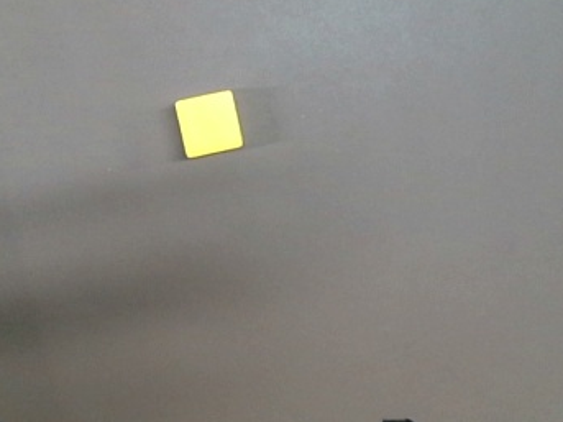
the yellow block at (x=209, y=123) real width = 2.0in.
